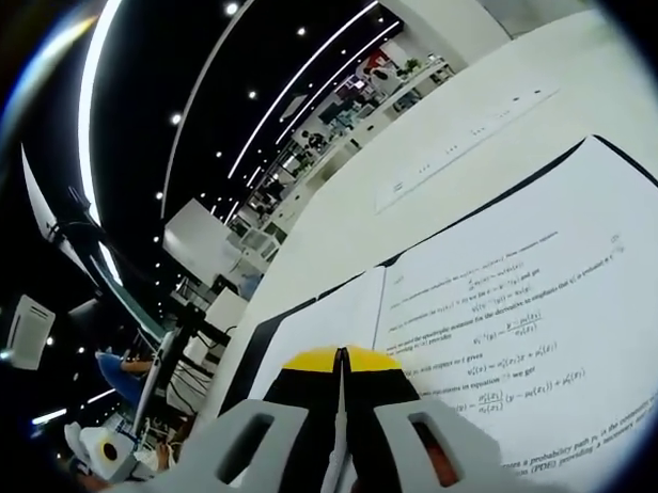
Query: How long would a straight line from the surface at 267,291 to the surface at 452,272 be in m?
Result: 0.437
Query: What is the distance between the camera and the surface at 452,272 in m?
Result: 0.113
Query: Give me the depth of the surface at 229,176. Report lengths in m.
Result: 5.096
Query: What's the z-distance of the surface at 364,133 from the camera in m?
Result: 1.944
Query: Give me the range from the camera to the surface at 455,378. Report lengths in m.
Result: 0.071
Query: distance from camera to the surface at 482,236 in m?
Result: 0.109
